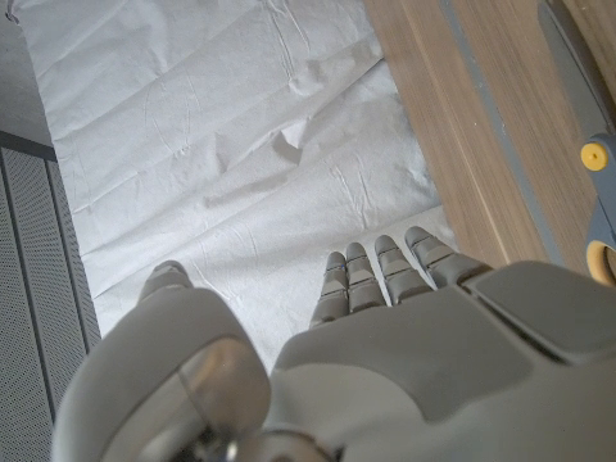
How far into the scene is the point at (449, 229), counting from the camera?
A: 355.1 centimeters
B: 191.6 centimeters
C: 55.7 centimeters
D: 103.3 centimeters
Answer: C
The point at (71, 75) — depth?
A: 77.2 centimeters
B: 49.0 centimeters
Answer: A
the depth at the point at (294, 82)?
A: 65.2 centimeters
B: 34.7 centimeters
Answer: A
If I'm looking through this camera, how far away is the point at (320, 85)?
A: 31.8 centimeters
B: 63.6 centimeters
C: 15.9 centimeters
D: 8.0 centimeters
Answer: B
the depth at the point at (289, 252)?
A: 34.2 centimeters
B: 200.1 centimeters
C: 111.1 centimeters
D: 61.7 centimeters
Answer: D
